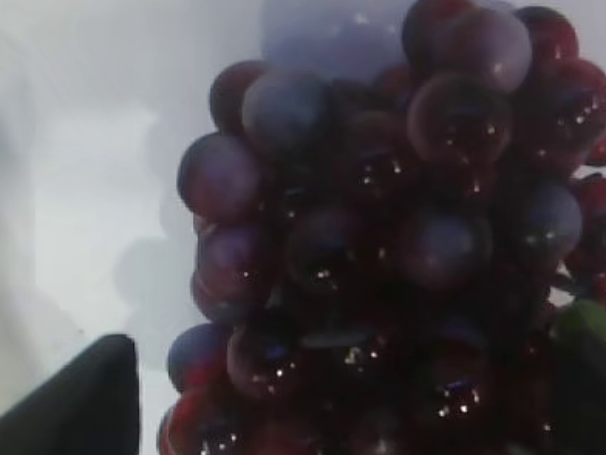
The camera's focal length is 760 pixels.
best vertical move in the frame to get closer to the grape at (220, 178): up
From the camera's view, the grape is located, with respect to the hand, on the left.
